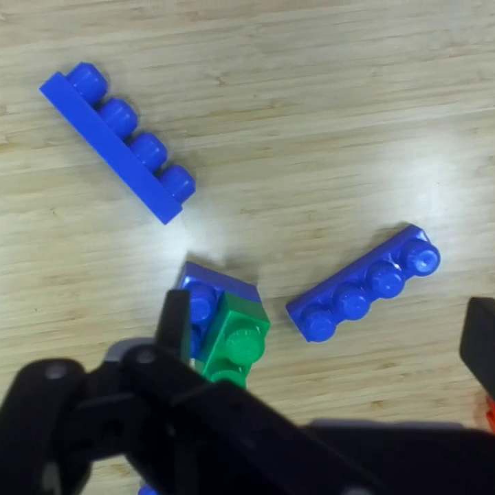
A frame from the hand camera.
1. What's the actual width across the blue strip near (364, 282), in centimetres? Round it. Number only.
4
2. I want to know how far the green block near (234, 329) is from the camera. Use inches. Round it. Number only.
14
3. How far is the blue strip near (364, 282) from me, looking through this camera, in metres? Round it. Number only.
0.40
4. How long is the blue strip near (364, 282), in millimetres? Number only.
122
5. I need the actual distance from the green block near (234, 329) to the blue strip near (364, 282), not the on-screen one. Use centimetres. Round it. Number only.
12
